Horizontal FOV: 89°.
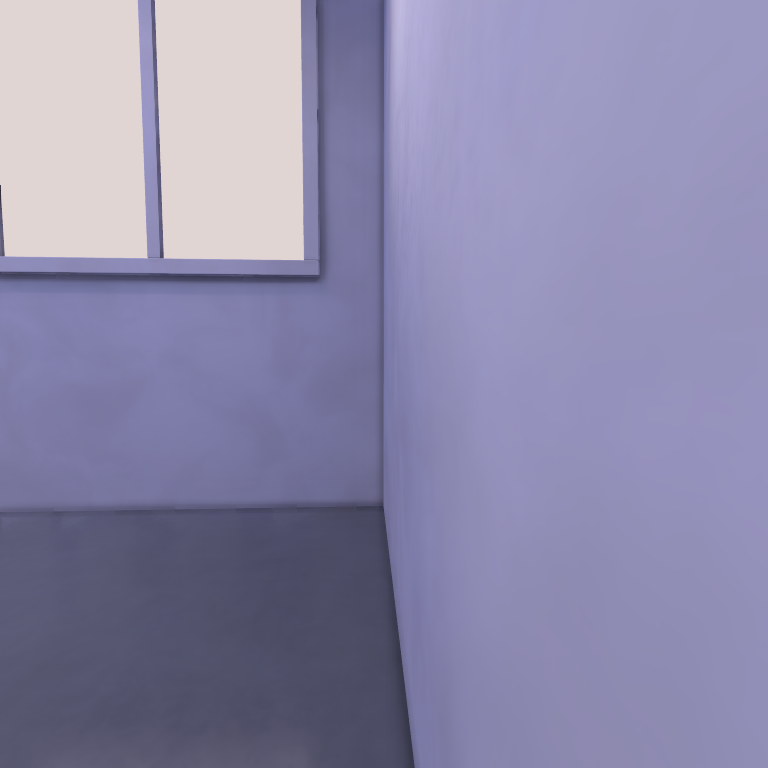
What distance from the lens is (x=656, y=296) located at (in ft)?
0.325

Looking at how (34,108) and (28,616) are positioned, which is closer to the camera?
(28,616)

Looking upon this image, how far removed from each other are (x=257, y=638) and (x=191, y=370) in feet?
3.529

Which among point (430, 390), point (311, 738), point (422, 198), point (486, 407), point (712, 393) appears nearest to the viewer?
point (712, 393)

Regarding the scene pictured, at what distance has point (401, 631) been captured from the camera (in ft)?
2.696

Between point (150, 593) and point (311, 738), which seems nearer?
point (311, 738)

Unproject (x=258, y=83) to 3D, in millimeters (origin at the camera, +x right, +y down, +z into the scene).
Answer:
(-490, -1174, 1519)

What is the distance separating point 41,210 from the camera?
1513 millimetres

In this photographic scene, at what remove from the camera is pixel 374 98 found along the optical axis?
5.101ft

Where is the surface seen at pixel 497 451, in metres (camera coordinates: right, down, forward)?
(0.064, 0.038, 0.219)

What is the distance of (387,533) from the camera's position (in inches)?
53.37

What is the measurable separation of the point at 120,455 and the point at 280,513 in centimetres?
70.2

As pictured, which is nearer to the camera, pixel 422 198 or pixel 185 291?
pixel 422 198

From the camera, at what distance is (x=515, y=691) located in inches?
7.61

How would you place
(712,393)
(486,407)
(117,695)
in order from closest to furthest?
(712,393) < (486,407) < (117,695)

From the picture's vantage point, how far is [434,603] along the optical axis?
423 mm

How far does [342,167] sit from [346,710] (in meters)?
1.699

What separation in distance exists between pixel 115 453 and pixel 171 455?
224mm

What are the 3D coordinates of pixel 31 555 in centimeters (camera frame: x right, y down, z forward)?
(-112.7, 54.8, 124.4)

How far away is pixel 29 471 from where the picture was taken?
5.205ft

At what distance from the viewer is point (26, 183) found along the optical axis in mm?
1504

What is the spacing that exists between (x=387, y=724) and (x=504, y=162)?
0.845 metres

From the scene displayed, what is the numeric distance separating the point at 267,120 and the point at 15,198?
1.019 m
